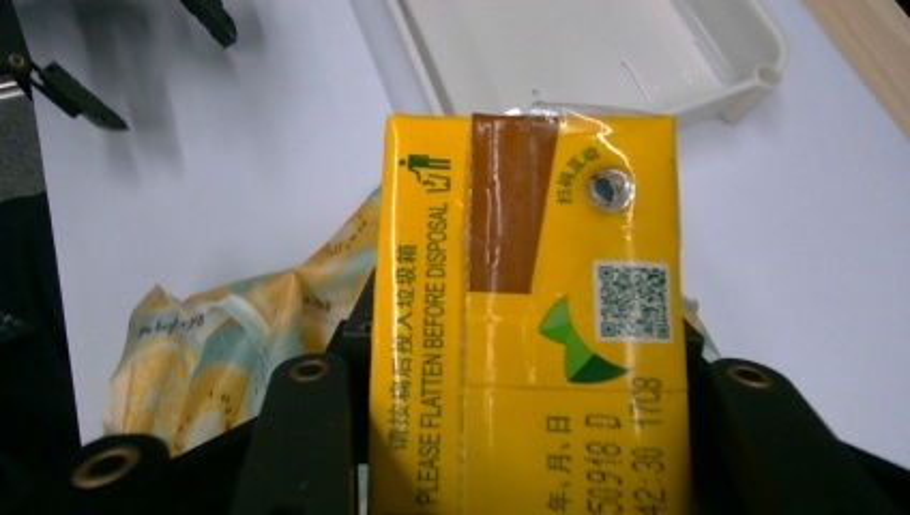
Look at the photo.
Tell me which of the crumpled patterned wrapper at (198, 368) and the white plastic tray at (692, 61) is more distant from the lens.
The white plastic tray

